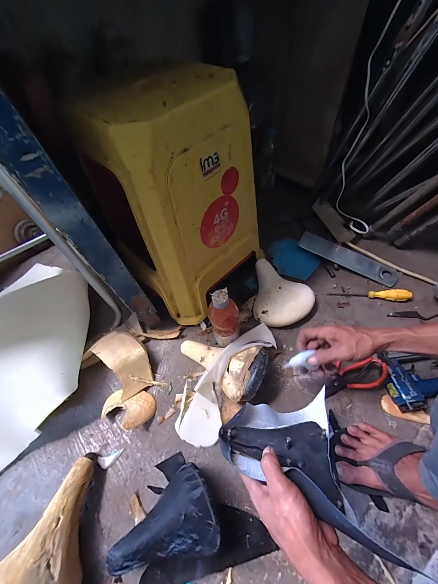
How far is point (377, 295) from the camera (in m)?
0.640
